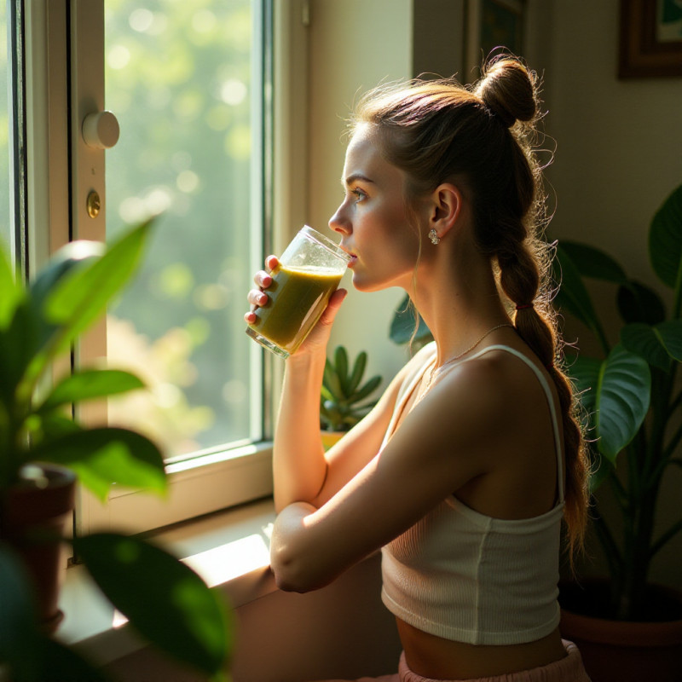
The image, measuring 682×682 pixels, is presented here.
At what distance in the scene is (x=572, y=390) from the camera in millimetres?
1489

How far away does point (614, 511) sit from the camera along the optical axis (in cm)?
224

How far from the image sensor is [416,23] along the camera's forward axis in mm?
1722

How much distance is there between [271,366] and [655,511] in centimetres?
109

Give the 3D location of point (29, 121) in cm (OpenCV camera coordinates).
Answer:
(-50, -36, 125)

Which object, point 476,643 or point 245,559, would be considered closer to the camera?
point 476,643

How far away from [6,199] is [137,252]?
0.85 meters

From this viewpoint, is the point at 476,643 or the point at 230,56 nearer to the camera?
the point at 476,643

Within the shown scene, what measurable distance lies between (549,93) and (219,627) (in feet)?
6.99

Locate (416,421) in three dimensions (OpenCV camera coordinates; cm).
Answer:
(11, 12, 111)

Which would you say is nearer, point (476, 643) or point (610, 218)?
point (476, 643)

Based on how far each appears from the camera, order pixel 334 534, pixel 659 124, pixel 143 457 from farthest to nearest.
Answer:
pixel 659 124
pixel 334 534
pixel 143 457

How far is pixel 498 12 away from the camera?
206 cm

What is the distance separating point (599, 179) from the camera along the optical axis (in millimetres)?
2229

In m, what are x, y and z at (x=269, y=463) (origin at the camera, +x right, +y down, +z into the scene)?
(-0.17, 0.29, 1.81)

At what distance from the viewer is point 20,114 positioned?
49.3 inches

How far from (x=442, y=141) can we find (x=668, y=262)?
0.84 m

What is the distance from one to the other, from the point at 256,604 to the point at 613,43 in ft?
5.88

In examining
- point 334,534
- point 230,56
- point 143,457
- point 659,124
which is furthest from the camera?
point 659,124

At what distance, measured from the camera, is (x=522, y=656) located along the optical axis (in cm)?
117

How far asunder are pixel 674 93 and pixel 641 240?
401 mm

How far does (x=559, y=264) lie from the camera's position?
173 centimetres

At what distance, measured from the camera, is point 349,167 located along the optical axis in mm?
1297
